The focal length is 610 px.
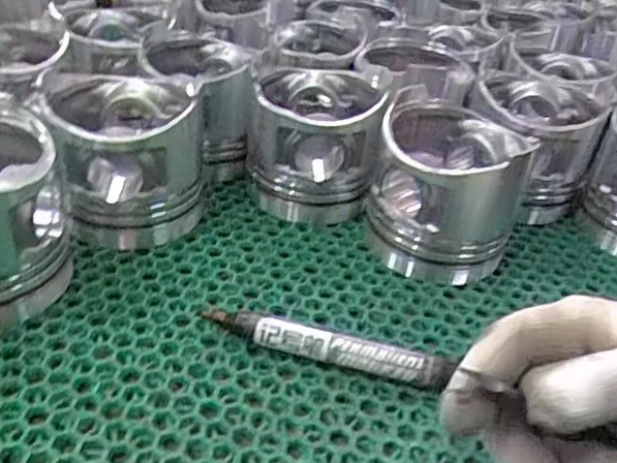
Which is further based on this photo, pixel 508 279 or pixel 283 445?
pixel 508 279

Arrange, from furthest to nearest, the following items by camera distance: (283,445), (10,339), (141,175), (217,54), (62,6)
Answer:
(62,6) > (217,54) > (141,175) > (10,339) > (283,445)

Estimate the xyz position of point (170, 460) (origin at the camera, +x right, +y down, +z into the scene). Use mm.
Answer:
(-58, 96, 257)

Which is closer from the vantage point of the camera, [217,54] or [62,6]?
[217,54]

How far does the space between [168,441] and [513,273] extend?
0.767ft

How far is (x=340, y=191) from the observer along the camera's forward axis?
15.65 inches

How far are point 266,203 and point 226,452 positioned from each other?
0.181m

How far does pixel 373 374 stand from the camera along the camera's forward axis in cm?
30.1

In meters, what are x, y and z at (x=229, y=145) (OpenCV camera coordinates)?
(-0.055, -0.061, 0.432)

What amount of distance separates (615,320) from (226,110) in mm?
272

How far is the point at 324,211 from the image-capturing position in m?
0.403

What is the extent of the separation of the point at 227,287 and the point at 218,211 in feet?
0.257

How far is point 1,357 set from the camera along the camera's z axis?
29.3cm

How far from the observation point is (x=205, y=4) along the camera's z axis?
1.721ft

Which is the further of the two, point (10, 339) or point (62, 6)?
point (62, 6)

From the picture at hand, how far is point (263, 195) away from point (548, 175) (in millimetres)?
189

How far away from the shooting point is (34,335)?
12.00 inches

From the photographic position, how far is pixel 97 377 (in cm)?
28.9

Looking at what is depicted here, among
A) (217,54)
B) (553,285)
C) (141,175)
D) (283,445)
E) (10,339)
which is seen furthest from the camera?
(217,54)

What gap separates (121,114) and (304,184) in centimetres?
12.2

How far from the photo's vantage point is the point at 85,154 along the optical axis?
0.332m

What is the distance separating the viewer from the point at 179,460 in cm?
25.8

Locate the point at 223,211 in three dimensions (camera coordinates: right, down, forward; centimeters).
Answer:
(-5.7, -1.3, 41.0)
